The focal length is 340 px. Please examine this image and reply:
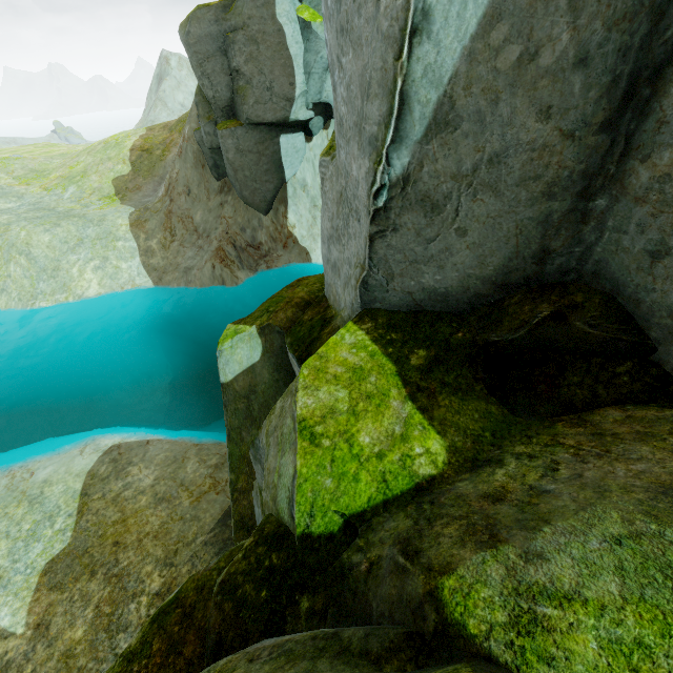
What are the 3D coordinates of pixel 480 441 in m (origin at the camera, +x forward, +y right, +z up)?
(3.44, 1.47, -1.07)

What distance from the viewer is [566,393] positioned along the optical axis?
3.38 meters

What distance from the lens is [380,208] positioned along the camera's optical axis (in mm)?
3865

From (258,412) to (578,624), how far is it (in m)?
7.68

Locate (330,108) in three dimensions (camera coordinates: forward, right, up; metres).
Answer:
(20.17, -0.35, 13.65)

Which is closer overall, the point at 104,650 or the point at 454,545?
the point at 454,545

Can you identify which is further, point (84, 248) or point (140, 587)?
point (84, 248)

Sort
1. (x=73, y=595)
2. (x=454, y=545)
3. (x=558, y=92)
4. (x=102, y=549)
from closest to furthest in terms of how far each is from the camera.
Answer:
(x=454, y=545)
(x=558, y=92)
(x=73, y=595)
(x=102, y=549)

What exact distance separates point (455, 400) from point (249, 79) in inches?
835

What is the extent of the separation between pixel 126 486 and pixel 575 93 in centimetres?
1382

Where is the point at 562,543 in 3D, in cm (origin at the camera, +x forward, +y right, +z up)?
(195, 130, -119)

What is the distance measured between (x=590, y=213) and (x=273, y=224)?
847 inches

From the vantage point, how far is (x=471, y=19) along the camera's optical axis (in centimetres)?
263

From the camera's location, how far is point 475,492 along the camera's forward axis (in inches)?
111

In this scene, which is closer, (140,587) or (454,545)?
(454,545)

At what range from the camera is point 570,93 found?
9.08ft

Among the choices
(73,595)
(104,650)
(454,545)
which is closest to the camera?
(454,545)

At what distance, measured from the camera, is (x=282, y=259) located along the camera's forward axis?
23.1m

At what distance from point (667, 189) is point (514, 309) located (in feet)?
5.37

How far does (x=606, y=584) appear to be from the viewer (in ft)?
5.32

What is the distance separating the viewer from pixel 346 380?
13.6 ft

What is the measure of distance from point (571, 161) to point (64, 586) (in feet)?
44.9

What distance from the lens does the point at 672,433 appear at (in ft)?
8.21
